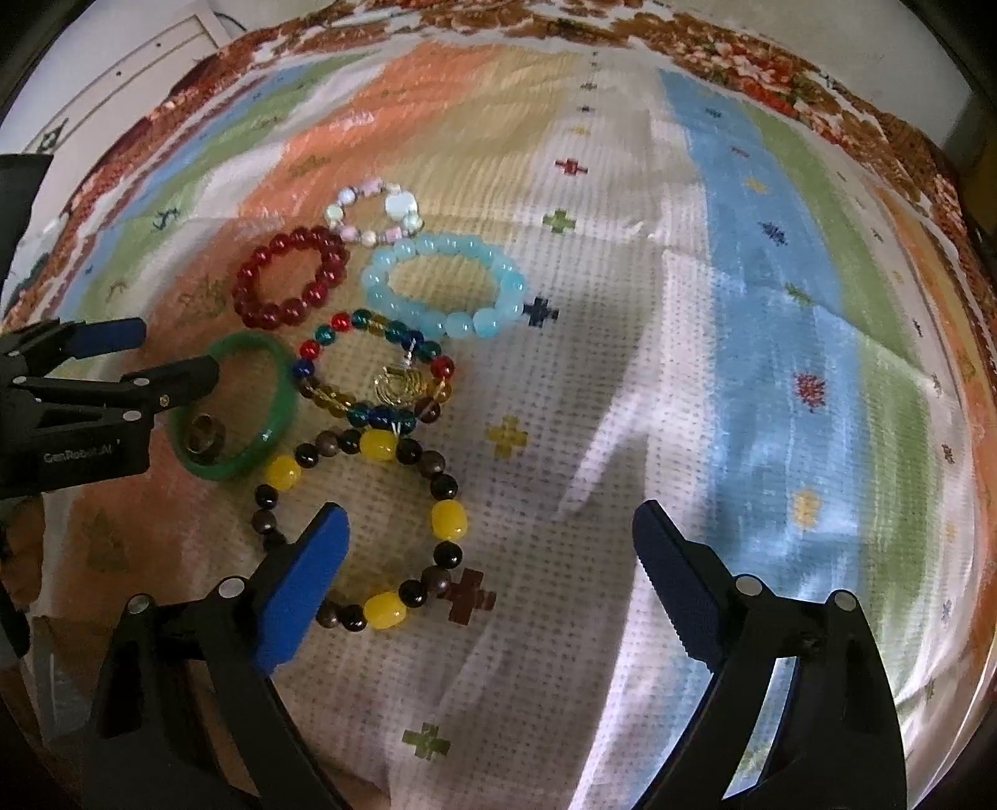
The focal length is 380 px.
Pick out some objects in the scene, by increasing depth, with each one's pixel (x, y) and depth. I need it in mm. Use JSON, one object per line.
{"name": "multicolored bead bracelet", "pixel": [448, 519], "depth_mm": 123}
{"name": "brown ring", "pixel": [205, 435], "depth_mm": 135}
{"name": "green jade bangle", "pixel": [280, 415], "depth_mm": 140}
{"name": "multicolored bead bracelet", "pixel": [409, 391], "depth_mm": 146}
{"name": "light blue bead bracelet", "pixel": [508, 308], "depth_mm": 157}
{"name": "red bead bracelet", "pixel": [254, 313], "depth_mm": 160}
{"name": "multicolored bead bracelet", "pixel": [401, 205], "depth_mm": 182}

